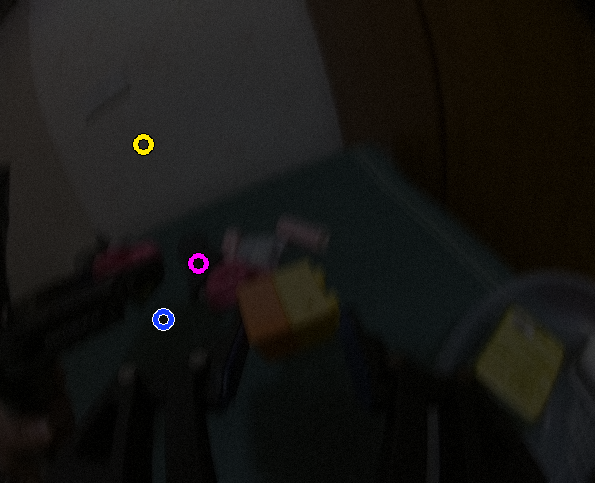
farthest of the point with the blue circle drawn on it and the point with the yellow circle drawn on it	point with the yellow circle drawn on it
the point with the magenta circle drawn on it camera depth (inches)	11
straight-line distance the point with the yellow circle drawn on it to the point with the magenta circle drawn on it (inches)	19
